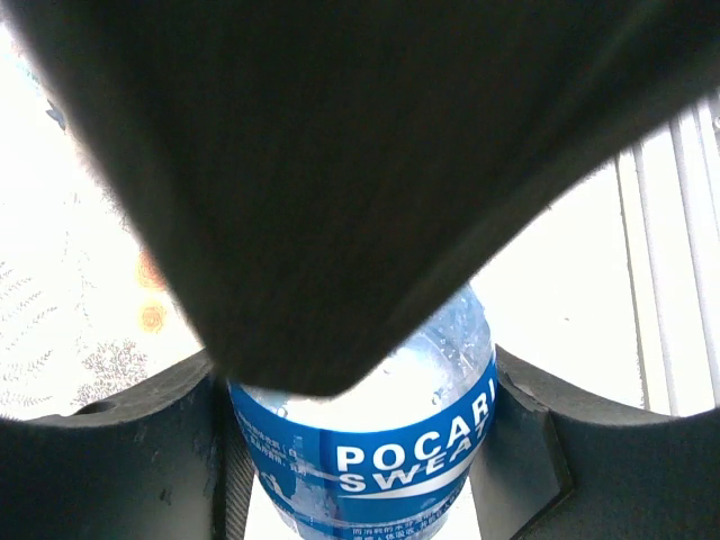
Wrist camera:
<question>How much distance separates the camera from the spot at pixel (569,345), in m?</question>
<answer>0.317 metres</answer>
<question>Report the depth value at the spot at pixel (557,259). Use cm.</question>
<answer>33.0 centimetres</answer>
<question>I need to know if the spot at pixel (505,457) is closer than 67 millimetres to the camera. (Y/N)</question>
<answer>N</answer>
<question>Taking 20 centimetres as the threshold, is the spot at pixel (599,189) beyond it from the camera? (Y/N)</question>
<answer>Y</answer>
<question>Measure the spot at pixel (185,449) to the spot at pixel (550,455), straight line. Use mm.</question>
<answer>62 millimetres</answer>
